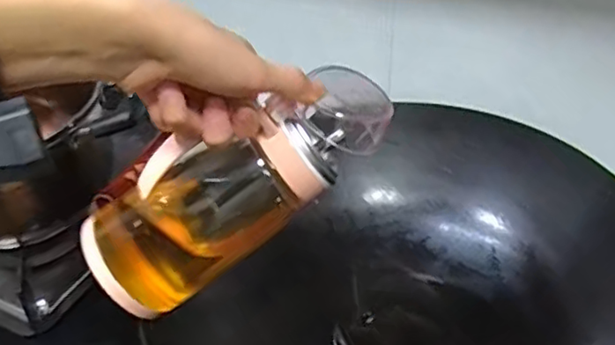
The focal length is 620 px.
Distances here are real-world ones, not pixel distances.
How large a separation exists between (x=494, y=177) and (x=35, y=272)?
0.500m

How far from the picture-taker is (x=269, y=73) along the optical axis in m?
0.334

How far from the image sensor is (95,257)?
40.3 cm

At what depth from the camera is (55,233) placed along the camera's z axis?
2.130 ft

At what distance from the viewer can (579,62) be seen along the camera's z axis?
630 millimetres

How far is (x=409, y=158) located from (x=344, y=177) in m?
0.068

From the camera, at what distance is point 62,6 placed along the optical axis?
268mm

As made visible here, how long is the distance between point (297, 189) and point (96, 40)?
0.540 ft

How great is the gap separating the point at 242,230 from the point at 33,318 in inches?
13.46

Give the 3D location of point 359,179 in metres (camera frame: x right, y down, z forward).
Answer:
(0.053, 0.008, 0.632)

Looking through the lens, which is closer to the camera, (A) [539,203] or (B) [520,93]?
(A) [539,203]

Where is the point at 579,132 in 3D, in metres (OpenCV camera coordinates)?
(0.292, -0.043, 0.667)

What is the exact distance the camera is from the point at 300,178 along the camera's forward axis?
15.76 inches

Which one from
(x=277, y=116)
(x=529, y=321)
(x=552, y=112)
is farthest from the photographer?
(x=552, y=112)

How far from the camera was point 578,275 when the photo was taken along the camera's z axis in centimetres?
49.7

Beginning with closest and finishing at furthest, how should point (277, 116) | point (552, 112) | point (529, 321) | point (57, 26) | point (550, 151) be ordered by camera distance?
1. point (57, 26)
2. point (277, 116)
3. point (529, 321)
4. point (550, 151)
5. point (552, 112)

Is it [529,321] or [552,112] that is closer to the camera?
[529,321]

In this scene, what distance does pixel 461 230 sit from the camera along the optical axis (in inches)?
24.23

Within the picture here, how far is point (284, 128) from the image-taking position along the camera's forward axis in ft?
1.271

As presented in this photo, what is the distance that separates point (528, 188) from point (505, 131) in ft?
0.195

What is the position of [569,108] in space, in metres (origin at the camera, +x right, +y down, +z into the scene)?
(0.278, -0.068, 0.658)

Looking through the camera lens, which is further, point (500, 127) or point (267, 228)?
point (500, 127)

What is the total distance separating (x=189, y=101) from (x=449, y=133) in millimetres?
346
